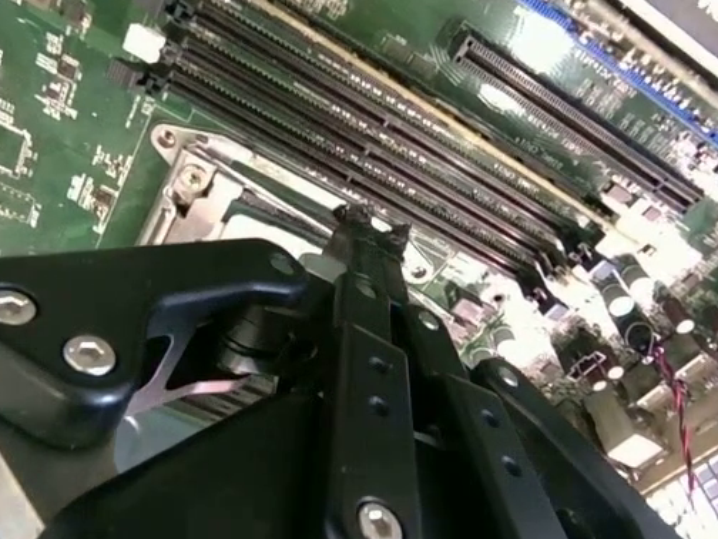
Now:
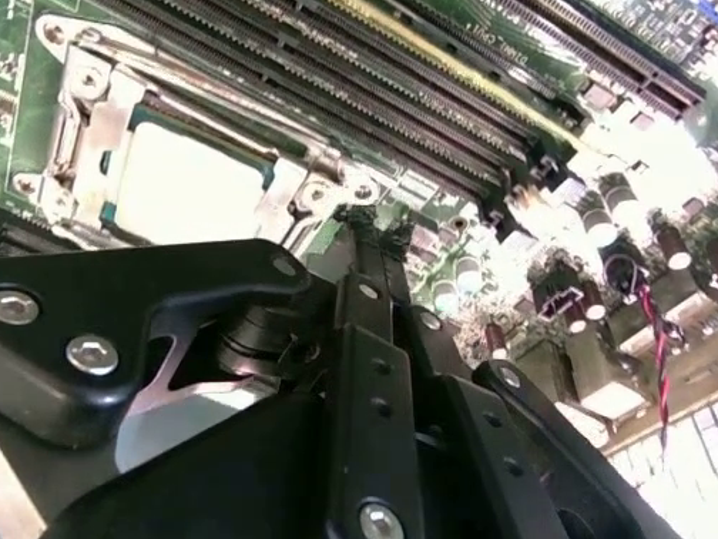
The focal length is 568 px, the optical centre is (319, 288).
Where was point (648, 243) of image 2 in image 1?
[655, 311]
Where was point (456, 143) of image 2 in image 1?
[502, 230]
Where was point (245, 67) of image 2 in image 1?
[334, 170]
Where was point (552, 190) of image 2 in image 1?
[587, 270]
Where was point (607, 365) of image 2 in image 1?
[627, 419]
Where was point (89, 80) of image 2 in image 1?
[193, 178]
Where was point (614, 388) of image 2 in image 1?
[635, 440]
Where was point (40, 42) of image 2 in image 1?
[152, 145]
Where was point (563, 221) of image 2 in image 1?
[585, 295]
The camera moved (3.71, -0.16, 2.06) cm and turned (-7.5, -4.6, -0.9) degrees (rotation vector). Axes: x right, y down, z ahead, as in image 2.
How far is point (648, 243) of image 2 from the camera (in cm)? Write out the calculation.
Same point in image 1: (655, 311)
Lens distortion: small
With the camera's turn undone = (655, 311) rotated by (7.5, 4.6, 0.9) degrees = (721, 242)
Shift in x = 721 - 648 = 73 px
Pixels from centre = 721 - 319 = 402 px
Depth = (focal length · move right - pixels from centre · move ahead) / shift = (568 · 3.71 - 402 · 2.06) / 73 = (2107.28 - 828.12) / 73 = 1279.16 / 73 = 17.5 cm
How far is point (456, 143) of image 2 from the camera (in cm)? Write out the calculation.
Same point in image 1: (502, 230)
Lens distortion: small
With the camera's turn undone = (502, 230) rotated by (7.5, 4.6, 0.9) degrees = (560, 154)
Shift in x = 560 - 456 = 104 px
Pixels from centre = 560 - 319 = 241 px
Depth = (focal length · move right - pixels from centre · move ahead) / shift = (568 · 3.71 - 241 · 2.06) / 104 = (2107.28 - 496.46) / 104 = 1610.82 / 104 = 15.5 cm
